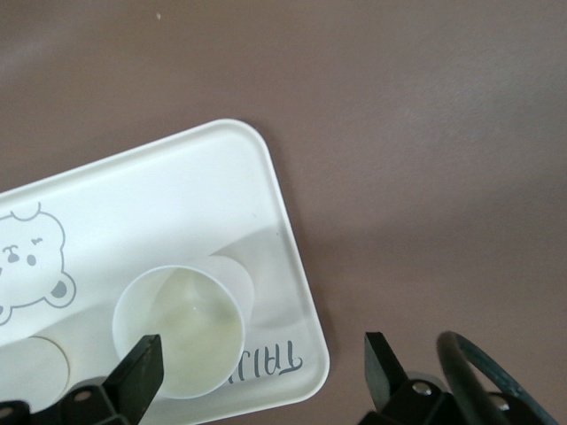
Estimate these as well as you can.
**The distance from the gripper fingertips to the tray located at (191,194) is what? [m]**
About 0.143 m

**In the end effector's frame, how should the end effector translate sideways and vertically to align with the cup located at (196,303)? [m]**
0.059 m to the left, 0.024 m down

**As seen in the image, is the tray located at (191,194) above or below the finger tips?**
Above

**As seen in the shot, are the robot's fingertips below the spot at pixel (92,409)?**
No

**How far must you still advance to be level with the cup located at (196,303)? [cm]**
About 10.7 cm

